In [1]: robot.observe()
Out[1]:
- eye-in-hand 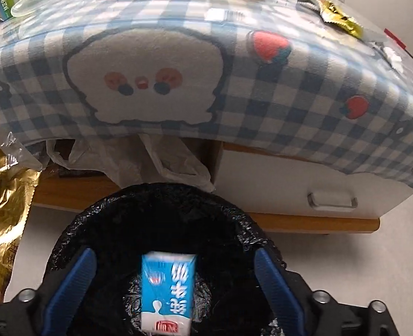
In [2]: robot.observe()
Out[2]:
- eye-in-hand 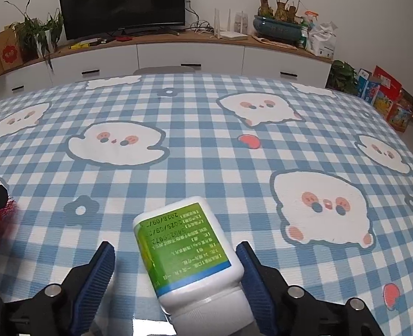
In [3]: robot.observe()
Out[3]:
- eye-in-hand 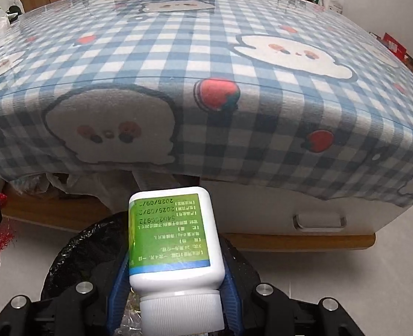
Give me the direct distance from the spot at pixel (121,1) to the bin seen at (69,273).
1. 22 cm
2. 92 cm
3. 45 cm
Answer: 3. 45 cm
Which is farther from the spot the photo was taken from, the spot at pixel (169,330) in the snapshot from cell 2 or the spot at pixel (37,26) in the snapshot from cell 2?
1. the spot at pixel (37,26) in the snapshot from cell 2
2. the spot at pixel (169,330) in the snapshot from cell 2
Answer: 1. the spot at pixel (37,26) in the snapshot from cell 2
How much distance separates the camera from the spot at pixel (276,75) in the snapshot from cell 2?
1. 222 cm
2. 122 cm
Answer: 2. 122 cm
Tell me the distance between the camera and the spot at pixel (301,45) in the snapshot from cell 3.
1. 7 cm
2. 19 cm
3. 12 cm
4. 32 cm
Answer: 2. 19 cm
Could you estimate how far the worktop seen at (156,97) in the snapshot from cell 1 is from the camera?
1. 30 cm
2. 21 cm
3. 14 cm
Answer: 3. 14 cm
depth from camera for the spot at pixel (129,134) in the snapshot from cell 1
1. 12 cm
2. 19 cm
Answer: 2. 19 cm
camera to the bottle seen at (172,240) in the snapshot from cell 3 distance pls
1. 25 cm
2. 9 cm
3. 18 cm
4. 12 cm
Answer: 2. 9 cm
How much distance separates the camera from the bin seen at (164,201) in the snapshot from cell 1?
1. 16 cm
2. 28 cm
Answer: 2. 28 cm
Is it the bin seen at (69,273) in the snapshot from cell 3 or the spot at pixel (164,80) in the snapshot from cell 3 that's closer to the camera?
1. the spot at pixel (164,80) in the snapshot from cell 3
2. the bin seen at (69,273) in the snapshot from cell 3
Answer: 1. the spot at pixel (164,80) in the snapshot from cell 3
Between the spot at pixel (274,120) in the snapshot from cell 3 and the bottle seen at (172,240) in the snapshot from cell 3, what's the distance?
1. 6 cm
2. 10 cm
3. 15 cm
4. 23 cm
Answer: 2. 10 cm
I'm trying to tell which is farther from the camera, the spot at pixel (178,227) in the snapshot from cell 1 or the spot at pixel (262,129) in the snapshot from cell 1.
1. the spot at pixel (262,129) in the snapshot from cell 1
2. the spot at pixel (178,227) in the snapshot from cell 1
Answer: 2. the spot at pixel (178,227) in the snapshot from cell 1
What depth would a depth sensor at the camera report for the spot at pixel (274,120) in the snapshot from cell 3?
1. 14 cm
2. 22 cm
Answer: 1. 14 cm
